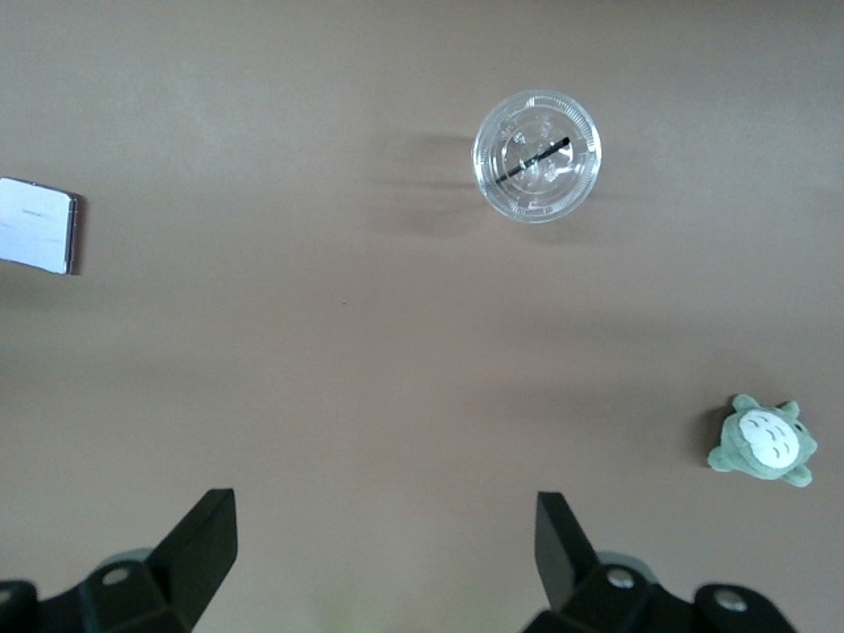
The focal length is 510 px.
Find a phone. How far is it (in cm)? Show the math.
Location: (37, 227)
Endpoints: (34, 266), (40, 185)
Size in pixels = √((40 − 34)² + (266 − 185)²) = 81 px
Physical size ≈ 8.5 cm
Distance = focal length × physical size ÷ size in pixels = 510 × 8.5 ÷ 81 = 53.5 cm
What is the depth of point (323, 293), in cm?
55.7
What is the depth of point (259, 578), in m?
0.64
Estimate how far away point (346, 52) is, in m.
0.50
